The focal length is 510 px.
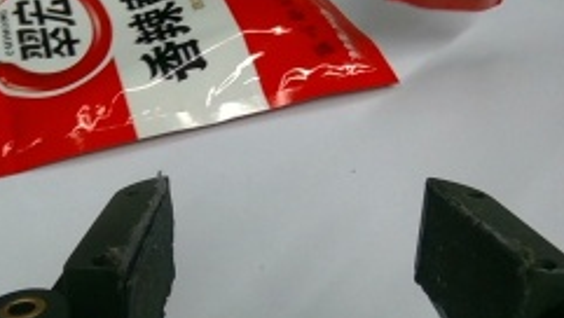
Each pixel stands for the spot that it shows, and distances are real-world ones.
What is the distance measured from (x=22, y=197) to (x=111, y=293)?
13.8cm

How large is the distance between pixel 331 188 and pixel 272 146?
0.03 metres

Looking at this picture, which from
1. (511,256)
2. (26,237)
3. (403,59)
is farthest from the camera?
(403,59)

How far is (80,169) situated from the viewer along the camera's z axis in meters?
0.20

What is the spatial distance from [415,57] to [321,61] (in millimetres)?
58

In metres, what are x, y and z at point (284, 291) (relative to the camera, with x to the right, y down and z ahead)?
(0.001, 0.046, 0.175)

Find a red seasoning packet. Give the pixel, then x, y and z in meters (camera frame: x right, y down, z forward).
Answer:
(97,45), at (-0.086, -0.053, 0.234)

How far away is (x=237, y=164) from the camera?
8.17 inches

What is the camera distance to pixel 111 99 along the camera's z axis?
0.21m

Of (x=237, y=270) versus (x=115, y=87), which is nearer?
(x=237, y=270)

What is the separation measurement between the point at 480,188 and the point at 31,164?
0.598 ft

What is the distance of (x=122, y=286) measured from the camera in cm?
6.9

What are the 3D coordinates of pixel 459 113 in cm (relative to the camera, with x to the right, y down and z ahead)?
(8.3, -2.1, 24.3)

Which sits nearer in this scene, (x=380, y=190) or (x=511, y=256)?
(x=511, y=256)

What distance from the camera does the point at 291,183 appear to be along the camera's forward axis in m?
0.20

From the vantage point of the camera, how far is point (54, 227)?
178 mm

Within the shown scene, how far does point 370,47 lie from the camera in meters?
0.25

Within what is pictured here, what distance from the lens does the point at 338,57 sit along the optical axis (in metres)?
0.24
